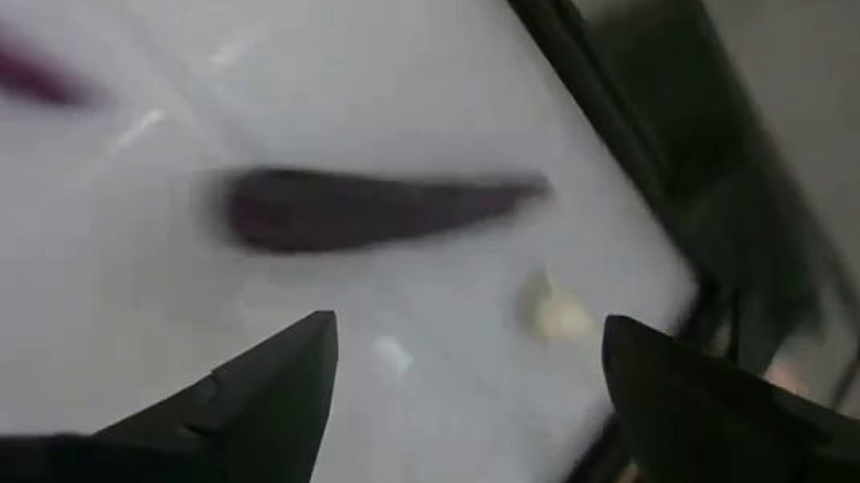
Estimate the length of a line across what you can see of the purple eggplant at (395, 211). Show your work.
Physical size ≈ 14.1 cm
Opposite edges: (223, 211), (517, 211)
Size in pixels = 517 − 223 = 294 px
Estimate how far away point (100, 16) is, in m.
0.21
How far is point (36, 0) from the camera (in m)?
0.20
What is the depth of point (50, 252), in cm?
21.1
